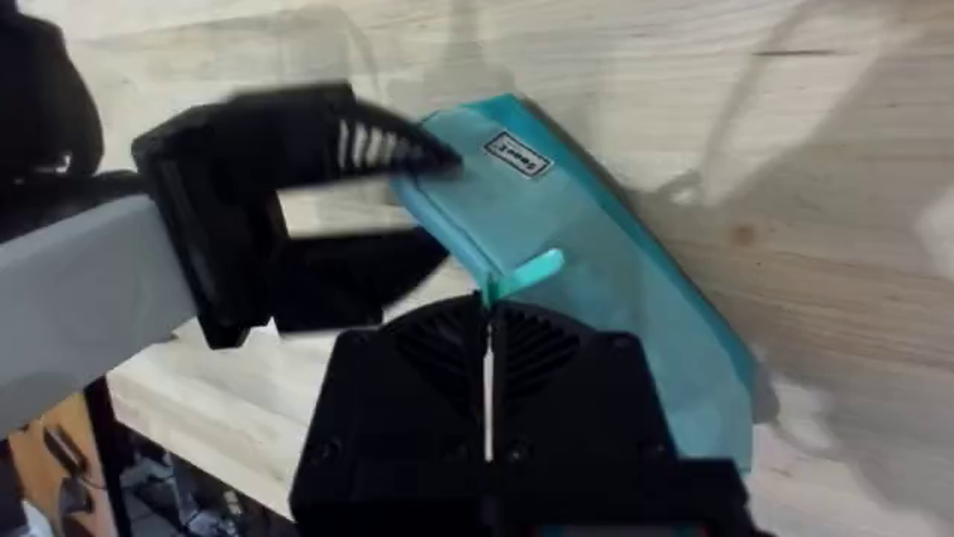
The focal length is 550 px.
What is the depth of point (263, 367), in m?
0.541
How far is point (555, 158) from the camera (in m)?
0.287
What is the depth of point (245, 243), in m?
0.240
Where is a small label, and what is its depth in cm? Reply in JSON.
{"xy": [504, 146], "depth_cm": 28.5}
